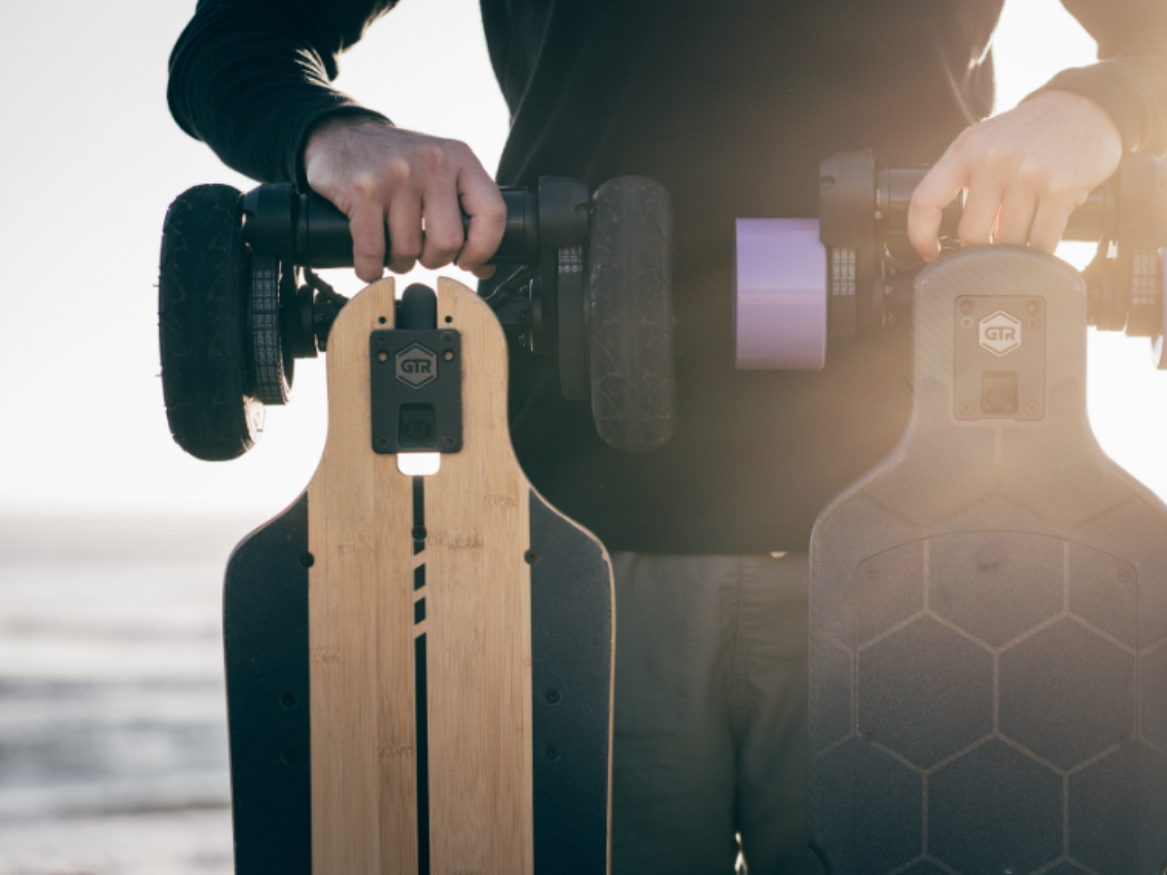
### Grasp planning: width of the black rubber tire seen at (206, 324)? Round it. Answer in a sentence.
Side to side, the width of the black rubber tire seen at (206, 324) is about 5 cm.

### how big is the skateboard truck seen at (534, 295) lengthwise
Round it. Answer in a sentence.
Tip to tip, the skateboard truck seen at (534, 295) measures about 32 cm.

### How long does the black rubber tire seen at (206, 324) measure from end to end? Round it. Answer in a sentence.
In real life, the black rubber tire seen at (206, 324) is about 17 cm long.

